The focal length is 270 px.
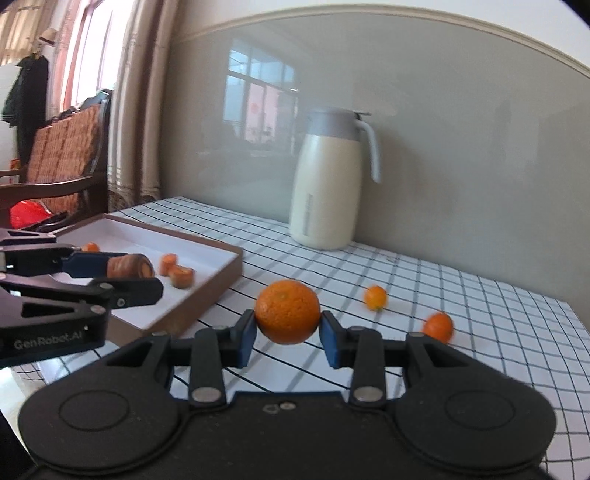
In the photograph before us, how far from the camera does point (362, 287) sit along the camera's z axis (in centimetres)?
41.8

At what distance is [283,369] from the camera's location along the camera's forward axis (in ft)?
0.828

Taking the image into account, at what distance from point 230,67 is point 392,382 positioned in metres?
0.794

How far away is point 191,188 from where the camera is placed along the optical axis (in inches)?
31.59

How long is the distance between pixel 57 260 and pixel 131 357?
12.1 centimetres

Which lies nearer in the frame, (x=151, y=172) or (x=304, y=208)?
(x=304, y=208)

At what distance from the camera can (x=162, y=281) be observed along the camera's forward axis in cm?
36.2

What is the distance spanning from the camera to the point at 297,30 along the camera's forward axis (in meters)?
0.516

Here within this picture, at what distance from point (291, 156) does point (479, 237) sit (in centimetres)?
46.8

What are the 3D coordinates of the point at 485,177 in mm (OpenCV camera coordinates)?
(399, -154, 443)

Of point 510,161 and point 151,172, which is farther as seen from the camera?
point 151,172

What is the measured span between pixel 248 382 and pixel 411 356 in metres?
0.192

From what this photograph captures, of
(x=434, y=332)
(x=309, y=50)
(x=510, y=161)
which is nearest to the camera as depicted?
(x=434, y=332)

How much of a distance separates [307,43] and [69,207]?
3.379ft

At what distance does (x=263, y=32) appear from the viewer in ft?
1.812

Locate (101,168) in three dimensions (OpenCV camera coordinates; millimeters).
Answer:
(-688, -307, 798)

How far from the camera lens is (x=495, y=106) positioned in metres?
0.383

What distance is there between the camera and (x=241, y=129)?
667 millimetres

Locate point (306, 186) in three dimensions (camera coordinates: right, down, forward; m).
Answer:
(0.032, -0.124, 0.505)

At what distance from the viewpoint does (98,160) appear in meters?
0.785

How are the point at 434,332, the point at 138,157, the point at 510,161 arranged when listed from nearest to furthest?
the point at 434,332, the point at 510,161, the point at 138,157

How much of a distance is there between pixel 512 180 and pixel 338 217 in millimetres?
389

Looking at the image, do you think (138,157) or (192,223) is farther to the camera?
(138,157)
